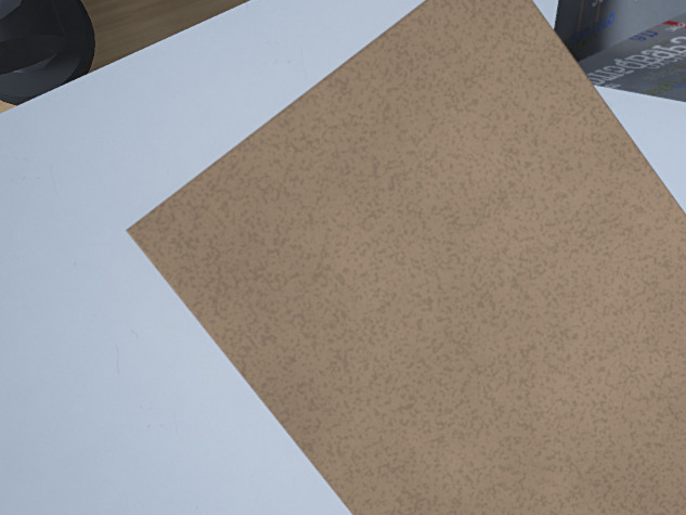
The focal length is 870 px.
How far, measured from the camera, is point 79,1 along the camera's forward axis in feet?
2.369

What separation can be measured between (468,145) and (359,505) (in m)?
0.108

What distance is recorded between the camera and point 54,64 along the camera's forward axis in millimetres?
718

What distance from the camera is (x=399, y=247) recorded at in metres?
0.248

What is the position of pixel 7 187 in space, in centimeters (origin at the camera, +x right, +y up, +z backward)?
(-10.6, 2.2, -27.1)

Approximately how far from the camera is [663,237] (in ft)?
0.855

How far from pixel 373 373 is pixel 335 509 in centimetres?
6.7

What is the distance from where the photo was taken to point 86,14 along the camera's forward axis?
2.374ft

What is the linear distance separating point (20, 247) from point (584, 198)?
0.572ft

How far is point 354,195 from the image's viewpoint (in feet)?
0.807

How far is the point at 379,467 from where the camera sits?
0.249 m

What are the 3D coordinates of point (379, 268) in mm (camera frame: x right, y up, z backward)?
(10, -3, -248)

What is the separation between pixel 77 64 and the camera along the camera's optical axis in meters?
0.721

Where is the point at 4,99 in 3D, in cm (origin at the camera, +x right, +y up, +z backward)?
(-28.3, 13.2, -71.6)

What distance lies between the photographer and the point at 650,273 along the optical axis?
0.260 m

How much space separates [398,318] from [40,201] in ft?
0.392

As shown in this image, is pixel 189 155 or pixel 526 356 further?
pixel 189 155

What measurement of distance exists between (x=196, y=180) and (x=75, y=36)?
1.773 feet

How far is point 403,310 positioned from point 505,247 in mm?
35
